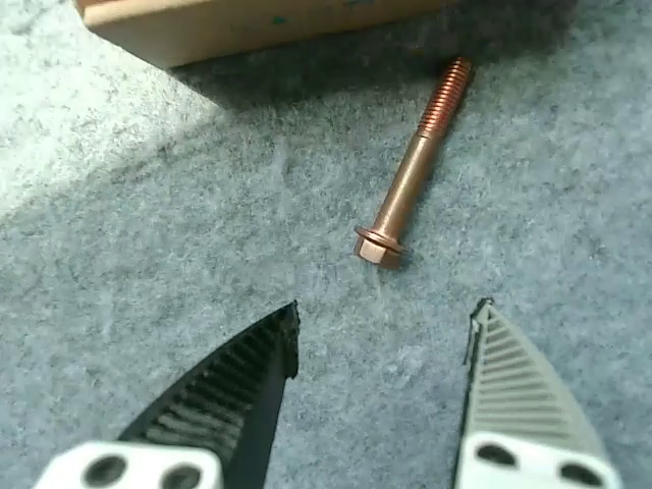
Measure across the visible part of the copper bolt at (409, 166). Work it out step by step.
True span ≈ 7.3 cm
Edge pixels: (372, 262), (449, 63)
Span in the image = sqrt((449 - 372)^2 + (262 - 63)^2) = 213 px
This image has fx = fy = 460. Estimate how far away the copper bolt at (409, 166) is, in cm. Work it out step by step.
Depth = focal length * true span / span in the image = 460 * 7.3 / 213 = 15.8 cm
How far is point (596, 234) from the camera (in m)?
0.166
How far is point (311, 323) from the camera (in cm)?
17.4
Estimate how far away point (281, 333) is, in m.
0.118
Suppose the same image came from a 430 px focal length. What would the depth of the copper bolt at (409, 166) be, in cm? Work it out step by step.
Depth = focal length * true span / span in the image = 430 * 7.3 / 213 = 14.7 cm
